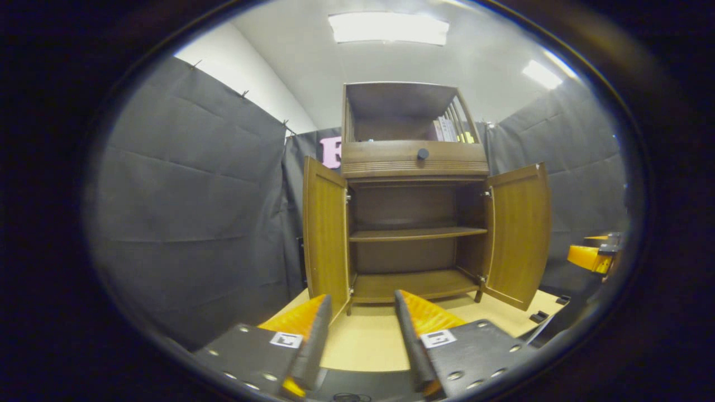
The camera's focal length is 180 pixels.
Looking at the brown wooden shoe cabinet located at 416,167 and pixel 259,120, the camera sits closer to the brown wooden shoe cabinet located at 416,167.
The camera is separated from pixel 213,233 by 826 millimetres.
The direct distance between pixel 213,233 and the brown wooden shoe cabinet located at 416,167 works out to 1177 millimetres.
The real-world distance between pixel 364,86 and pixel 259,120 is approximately 1148 millimetres.
